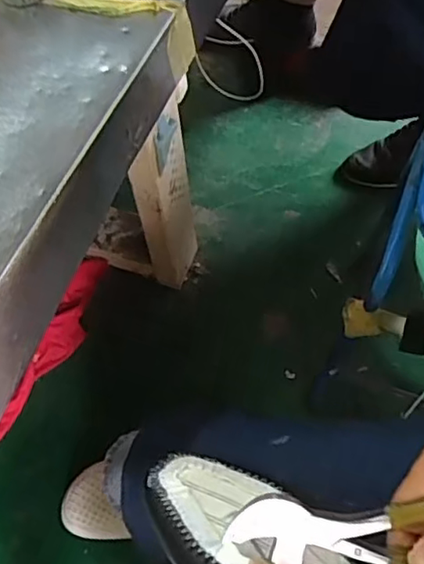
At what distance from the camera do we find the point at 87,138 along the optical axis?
38.7 cm

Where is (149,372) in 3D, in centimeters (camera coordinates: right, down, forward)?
(-11.1, 16.0, 106.4)

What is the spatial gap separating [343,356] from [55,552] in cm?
55.2

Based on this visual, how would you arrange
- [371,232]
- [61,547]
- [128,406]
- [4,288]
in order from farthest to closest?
1. [371,232]
2. [128,406]
3. [61,547]
4. [4,288]

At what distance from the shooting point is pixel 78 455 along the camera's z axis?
3.231 ft

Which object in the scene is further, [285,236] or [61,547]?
[285,236]

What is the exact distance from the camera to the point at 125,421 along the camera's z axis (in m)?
1.019

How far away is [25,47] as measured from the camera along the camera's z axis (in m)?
0.446

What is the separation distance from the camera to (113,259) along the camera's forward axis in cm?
108.8

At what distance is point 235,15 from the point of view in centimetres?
125.5

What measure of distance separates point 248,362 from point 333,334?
15.7 cm

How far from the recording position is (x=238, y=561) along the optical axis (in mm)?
350

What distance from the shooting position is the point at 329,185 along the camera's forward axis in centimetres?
123.4

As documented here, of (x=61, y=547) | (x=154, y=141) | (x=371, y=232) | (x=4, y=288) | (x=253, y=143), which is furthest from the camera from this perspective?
(x=253, y=143)

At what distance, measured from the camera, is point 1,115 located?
1.345 feet

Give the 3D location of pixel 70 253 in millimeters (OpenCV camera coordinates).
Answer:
(-88, -18, 371)

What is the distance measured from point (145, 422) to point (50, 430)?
0.520 feet

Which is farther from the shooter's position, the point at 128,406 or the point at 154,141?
the point at 128,406

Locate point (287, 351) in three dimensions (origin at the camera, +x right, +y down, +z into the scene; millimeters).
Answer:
(131, 122, 1052)

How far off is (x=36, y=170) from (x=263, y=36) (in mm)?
1040

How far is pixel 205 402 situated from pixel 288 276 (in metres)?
0.281

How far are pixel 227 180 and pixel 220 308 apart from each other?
31.0 centimetres
